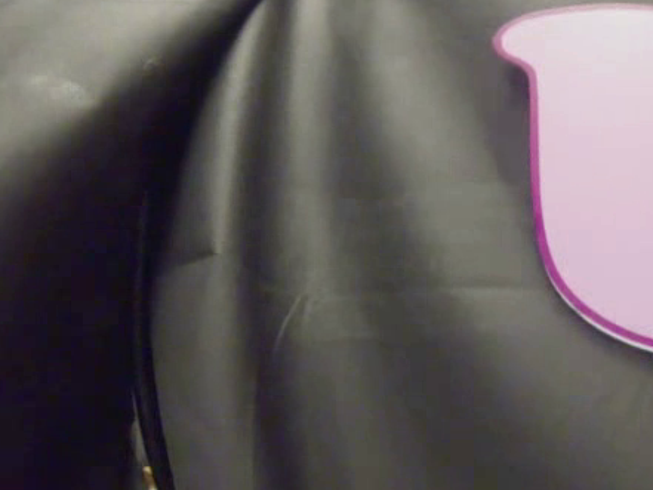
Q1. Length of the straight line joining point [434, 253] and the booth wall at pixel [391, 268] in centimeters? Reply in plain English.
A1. Best guess: 3.4 cm.

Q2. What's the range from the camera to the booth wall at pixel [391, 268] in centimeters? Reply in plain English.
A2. Looks like 35.5 cm.

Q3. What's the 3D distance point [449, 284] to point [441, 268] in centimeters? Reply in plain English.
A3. 1.5 cm or so.

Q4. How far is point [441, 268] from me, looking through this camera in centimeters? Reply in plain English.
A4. Around 33.7 cm.

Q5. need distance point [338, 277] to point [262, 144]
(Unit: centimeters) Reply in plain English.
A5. roughly 15.5 cm

